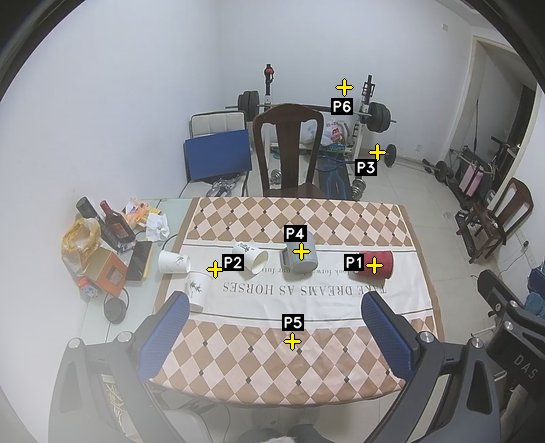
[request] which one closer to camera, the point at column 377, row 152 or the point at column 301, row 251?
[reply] The point at column 301, row 251
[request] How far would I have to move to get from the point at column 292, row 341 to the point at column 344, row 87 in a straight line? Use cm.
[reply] About 239.1 cm
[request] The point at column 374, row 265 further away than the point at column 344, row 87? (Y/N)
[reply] N
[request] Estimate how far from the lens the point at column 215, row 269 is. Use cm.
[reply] About 61.2 cm
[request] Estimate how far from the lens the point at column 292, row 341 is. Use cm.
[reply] About 47.7 cm
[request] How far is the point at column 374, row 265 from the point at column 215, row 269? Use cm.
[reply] About 46.8 cm
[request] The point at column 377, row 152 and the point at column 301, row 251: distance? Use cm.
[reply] About 248.6 cm
